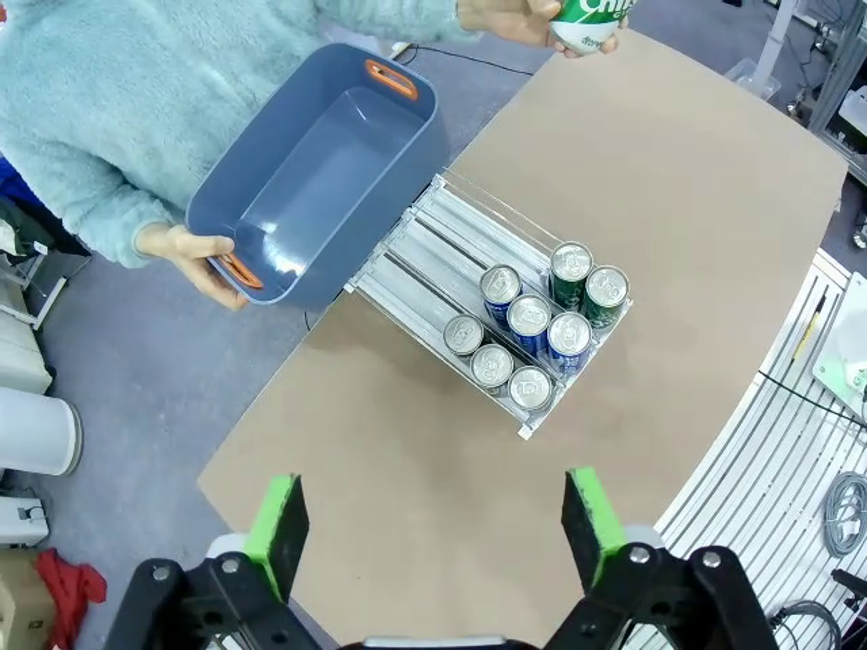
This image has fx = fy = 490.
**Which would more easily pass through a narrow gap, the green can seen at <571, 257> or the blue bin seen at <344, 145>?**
The green can

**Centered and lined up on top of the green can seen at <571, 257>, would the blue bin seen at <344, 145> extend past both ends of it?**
Yes

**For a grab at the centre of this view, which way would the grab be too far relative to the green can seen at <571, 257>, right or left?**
Left

